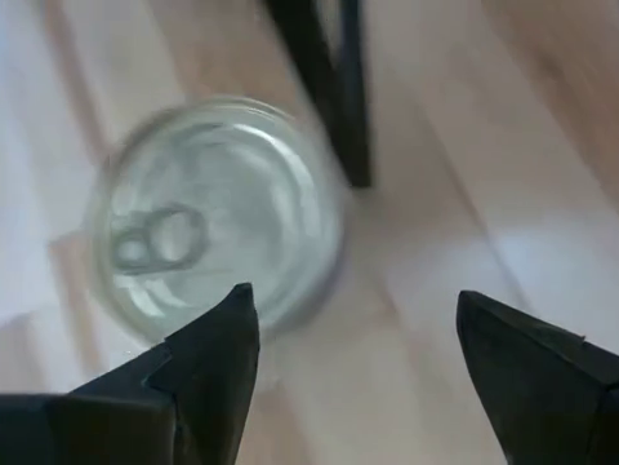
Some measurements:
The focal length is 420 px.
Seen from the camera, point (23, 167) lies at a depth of 20.5 centimeters.
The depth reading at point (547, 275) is 14.4 centimeters.
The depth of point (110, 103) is 20.1 centimeters.
